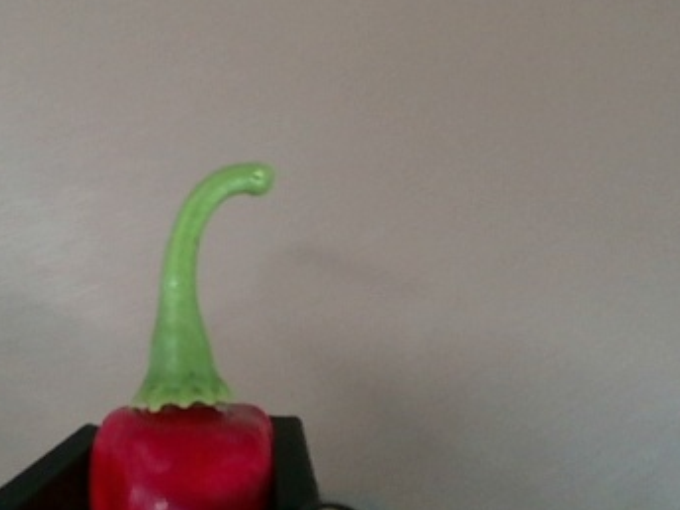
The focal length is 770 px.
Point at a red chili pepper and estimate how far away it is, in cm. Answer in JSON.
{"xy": [180, 457], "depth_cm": 12.4}
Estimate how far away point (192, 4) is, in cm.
27.5
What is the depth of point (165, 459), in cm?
12.4
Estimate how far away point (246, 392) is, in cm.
25.3
